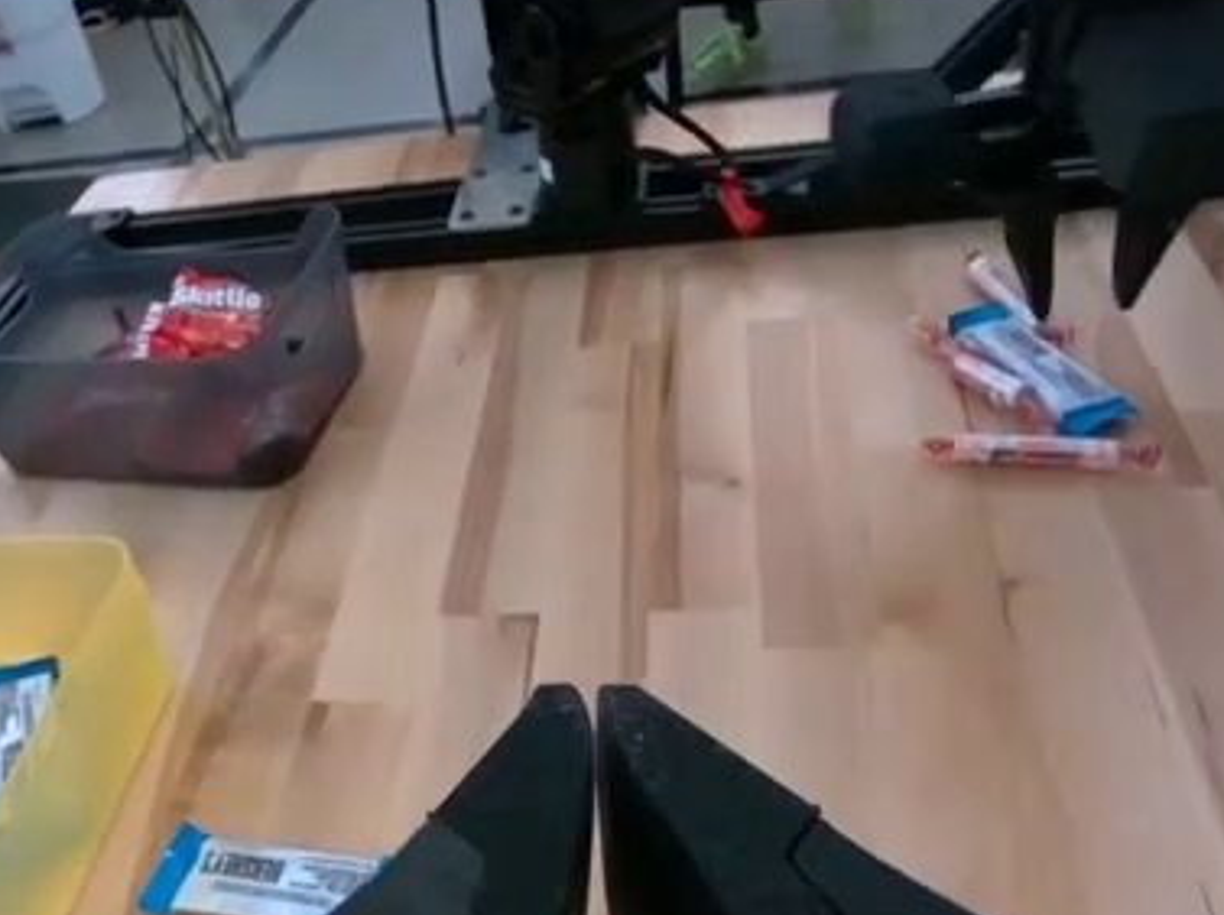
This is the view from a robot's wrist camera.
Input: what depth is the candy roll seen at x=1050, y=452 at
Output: about 43.0 cm
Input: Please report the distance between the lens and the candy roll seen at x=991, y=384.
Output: about 46.3 cm
